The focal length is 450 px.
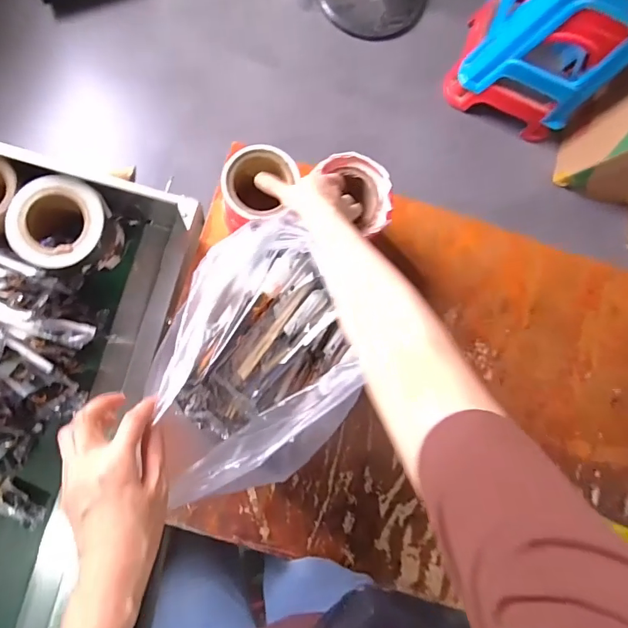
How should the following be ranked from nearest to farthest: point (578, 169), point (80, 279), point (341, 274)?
point (341, 274) → point (80, 279) → point (578, 169)

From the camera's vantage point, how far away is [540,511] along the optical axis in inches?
9.96

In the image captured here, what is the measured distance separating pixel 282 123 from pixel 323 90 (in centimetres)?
18.6

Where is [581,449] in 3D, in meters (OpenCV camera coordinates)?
(0.424, 0.213, 0.803)

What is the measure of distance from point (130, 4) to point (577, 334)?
5.203ft

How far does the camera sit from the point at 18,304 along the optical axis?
55.8 cm

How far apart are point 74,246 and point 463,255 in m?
0.615

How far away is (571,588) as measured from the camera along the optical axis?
220mm

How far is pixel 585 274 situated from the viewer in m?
0.827

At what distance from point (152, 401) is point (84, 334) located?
11.32 inches

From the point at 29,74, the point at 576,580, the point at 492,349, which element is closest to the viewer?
the point at 576,580

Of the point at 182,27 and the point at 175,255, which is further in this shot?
the point at 182,27

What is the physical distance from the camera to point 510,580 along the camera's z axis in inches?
9.27

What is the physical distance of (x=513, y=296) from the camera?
811 millimetres

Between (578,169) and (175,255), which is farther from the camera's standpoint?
(578,169)

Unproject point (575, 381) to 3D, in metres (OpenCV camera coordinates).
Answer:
(0.428, 0.107, 0.815)

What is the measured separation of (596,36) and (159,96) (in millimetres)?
1248

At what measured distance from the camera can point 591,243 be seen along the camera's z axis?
1.659 m

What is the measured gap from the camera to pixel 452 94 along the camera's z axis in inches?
58.65

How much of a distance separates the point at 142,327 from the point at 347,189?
0.382 meters

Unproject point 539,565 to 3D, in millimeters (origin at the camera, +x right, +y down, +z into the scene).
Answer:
(101, 114, 231)

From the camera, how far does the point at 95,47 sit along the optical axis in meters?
1.353

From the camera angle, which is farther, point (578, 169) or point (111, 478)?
point (578, 169)
